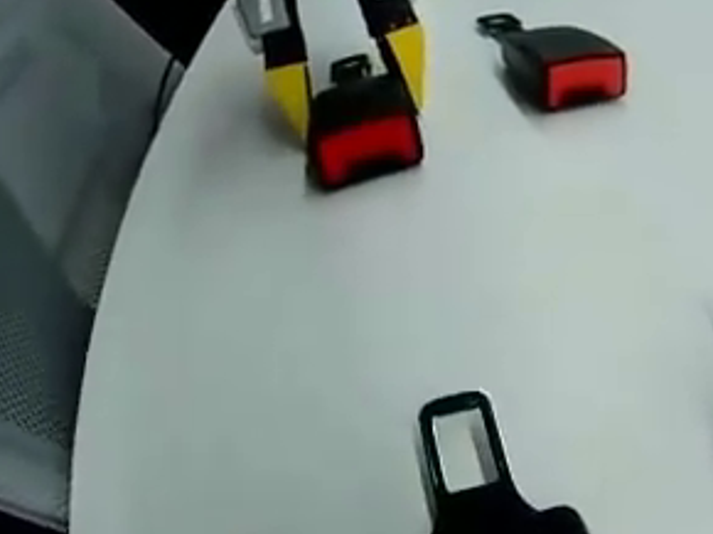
Euclidean the surface at (601, 207)–the surface at (630, 365):
7.7 cm
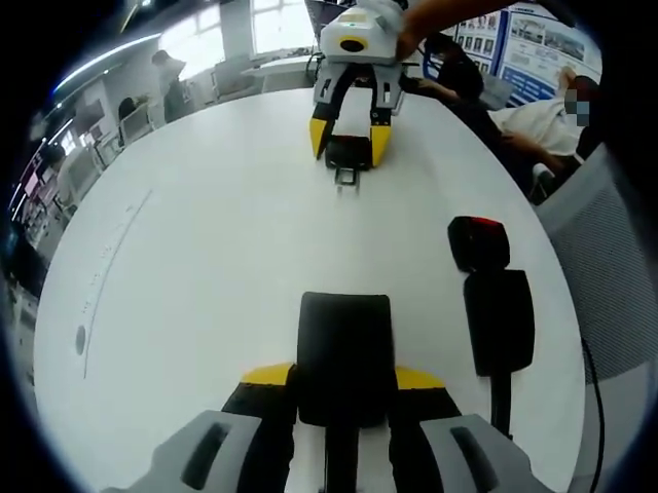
Euclidean the surface at (223, 402)–the surface at (318, 131):
27.4 cm
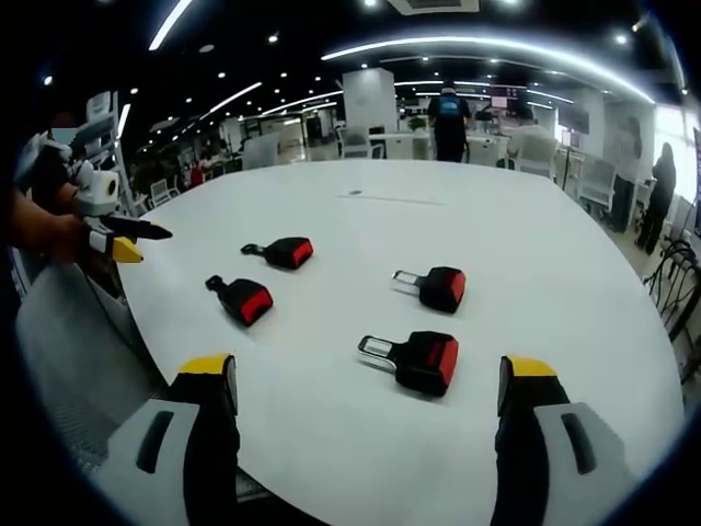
Euclidean the surface at (394, 207)–the surface at (397, 135):
292.7 cm
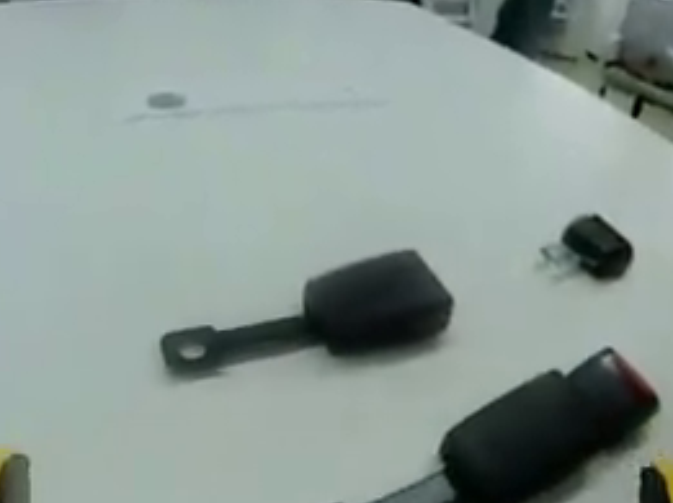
Euclidean the surface at (290, 390)–the surface at (107, 117):
35.2 cm
